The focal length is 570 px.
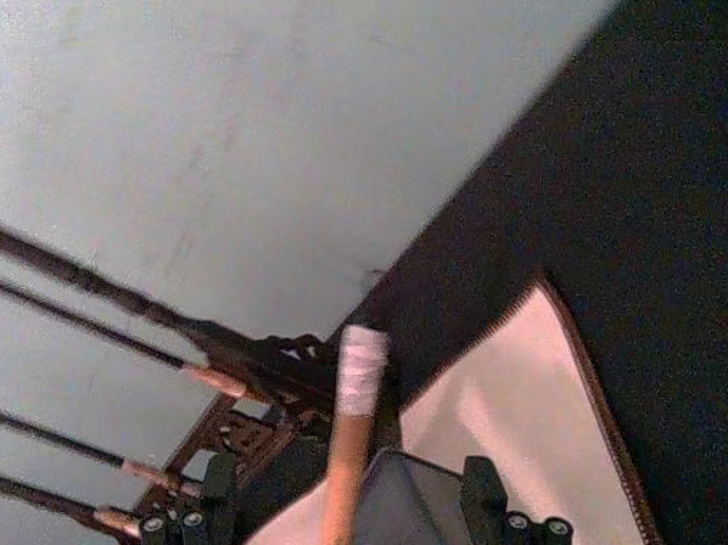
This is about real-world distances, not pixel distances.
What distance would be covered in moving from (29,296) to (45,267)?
0.018 meters

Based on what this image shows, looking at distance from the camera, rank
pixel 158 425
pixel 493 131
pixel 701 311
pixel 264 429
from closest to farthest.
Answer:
pixel 701 311 < pixel 264 429 < pixel 493 131 < pixel 158 425

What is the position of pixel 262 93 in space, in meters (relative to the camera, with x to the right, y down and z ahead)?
(-0.071, -0.124, 0.392)

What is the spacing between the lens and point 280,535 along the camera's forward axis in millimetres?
424

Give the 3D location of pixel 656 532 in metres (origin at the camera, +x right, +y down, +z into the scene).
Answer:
(0.095, 0.085, 0.186)

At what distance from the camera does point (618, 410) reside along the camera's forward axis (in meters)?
0.223

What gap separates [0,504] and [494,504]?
83.8 cm

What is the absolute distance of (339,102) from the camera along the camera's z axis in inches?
15.69

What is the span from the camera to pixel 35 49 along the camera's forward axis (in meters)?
0.368

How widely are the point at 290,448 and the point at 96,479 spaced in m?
0.378

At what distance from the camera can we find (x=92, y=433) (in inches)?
25.09

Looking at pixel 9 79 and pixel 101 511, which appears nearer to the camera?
pixel 9 79

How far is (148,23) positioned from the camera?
0.361 metres

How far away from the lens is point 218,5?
0.356m

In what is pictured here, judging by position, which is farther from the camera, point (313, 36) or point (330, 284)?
point (330, 284)

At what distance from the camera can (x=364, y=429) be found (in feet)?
0.684

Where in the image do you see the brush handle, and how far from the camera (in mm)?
[345, 439], 209 mm

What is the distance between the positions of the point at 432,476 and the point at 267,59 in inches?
11.13
